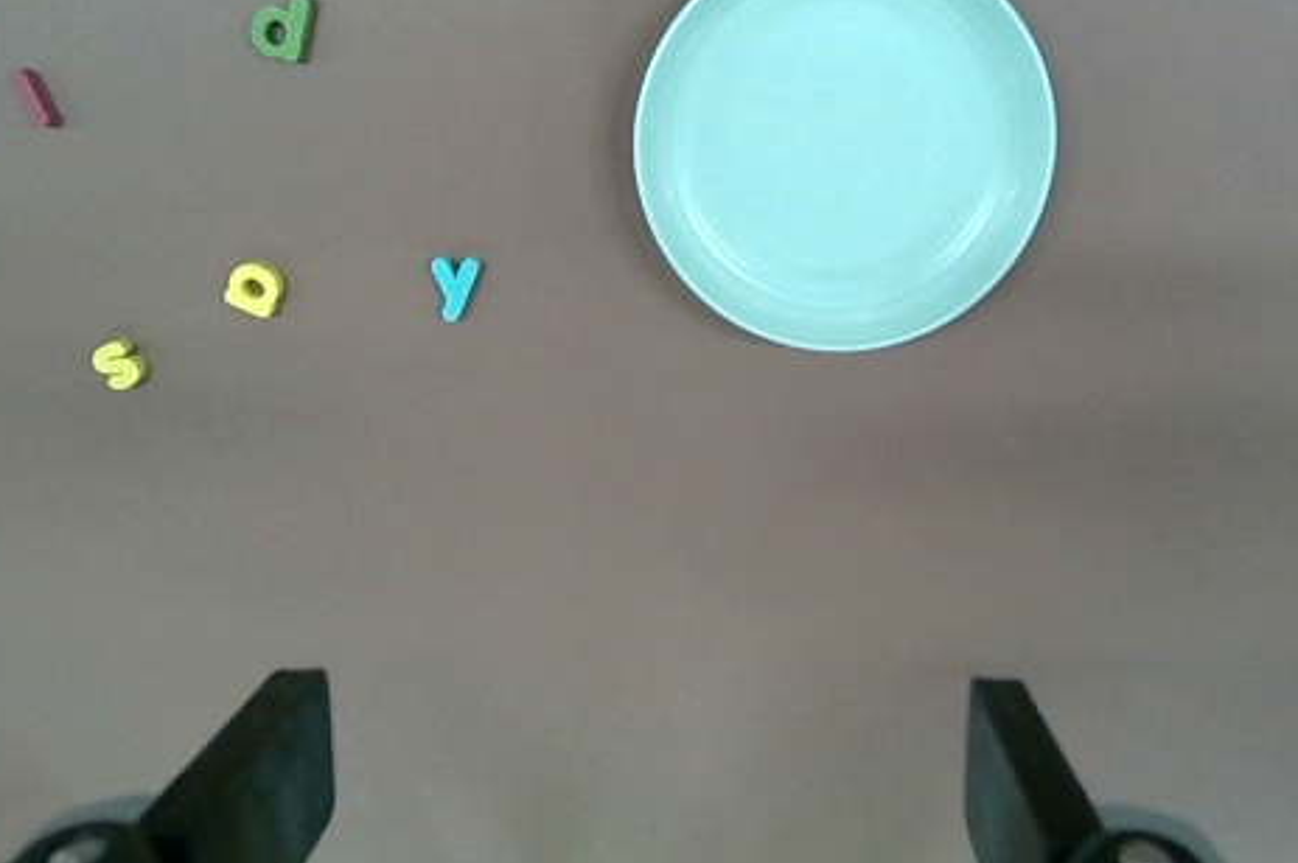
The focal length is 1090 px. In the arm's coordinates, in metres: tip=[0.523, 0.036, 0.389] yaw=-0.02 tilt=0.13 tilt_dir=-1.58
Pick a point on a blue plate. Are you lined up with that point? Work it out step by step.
Blue plate: pixel (845, 113)
Spot straight below the gripper: (698, 235)
Gap right in the image: about 0.072 m
Gap up in the image: about 0.057 m
Image right, in the arm's axes = (cos(yaw), sin(yaw)) = (cos(-0.02), sin(-0.02)) = (1.000, -0.020)
Image up, in the arm's axes = (-sin(yaw), cos(yaw)) = (0.020, 1.000)
Move = gap right * image right + gap up * image up = 0.072 * (1.000, -0.020) + 0.057 * (0.020, 1.000) = (0.073, 0.056) m
Goal = tip + move = (0.523, 0.036) + (0.073, 0.056) = (0.596, 0.092) m
Distance to move = sqrt(0.073^2 + 0.056^2) = 0.092 m
Lined up (within 0.02 m)? 0.092 >= 0.02, so no
